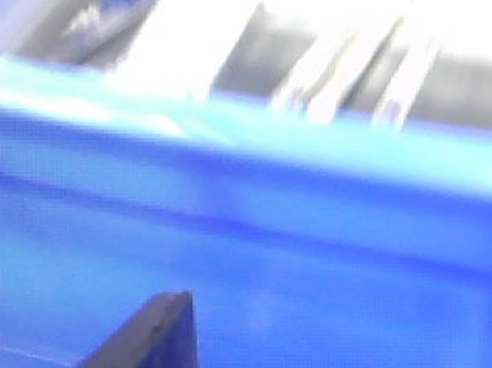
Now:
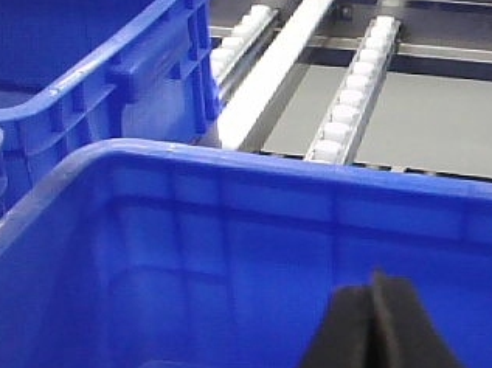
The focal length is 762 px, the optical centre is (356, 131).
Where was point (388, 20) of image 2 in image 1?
out of view
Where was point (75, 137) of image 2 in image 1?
out of view
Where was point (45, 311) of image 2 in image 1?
out of view
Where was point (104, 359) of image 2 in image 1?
out of view
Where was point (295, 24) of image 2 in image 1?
out of view
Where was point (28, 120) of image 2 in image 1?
out of view
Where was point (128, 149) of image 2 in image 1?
out of view
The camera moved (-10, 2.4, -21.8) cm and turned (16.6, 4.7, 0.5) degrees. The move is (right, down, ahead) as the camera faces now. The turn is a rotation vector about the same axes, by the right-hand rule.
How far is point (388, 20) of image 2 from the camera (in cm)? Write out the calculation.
In image 1: out of view, so can't triangulate
Estimated depth ≈ 105.0 cm
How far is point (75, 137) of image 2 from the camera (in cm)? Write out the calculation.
In image 1: out of view, so can't triangulate
Estimated depth ≈ 51.0 cm
